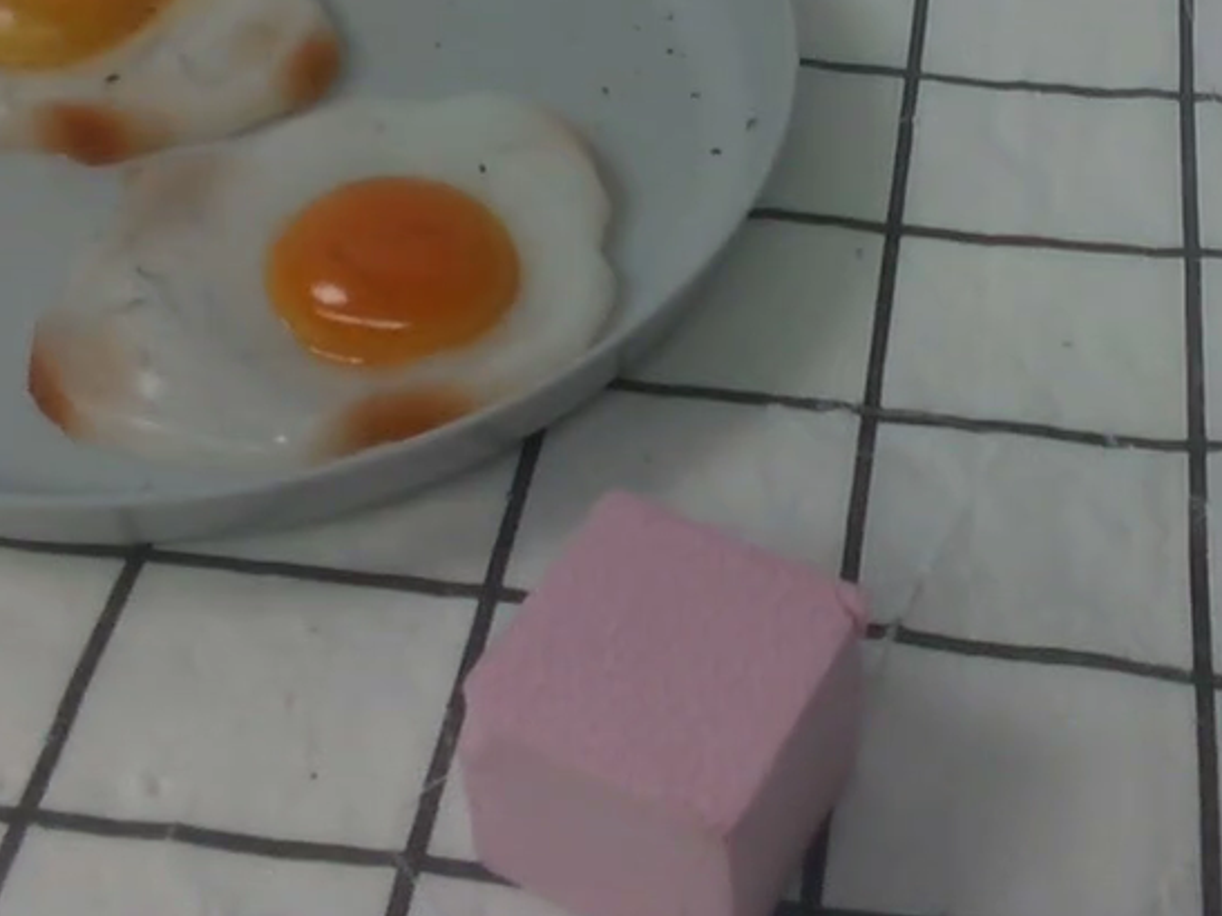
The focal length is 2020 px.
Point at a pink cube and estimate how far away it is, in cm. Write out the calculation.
Position in the image: (669, 678)
Edge pixels: (565, 907), (751, 548)
Apparent span = √((751 − 565)² + (907 − 548)²) = 404 px
True span ≈ 4.7 cm
Distance from the camera = focal length × true span / apparent span = 2020 × 4.7 / 404 = 23.5 cm
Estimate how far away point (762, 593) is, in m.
0.232
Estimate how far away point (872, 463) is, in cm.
29.0
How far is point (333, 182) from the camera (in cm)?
31.6
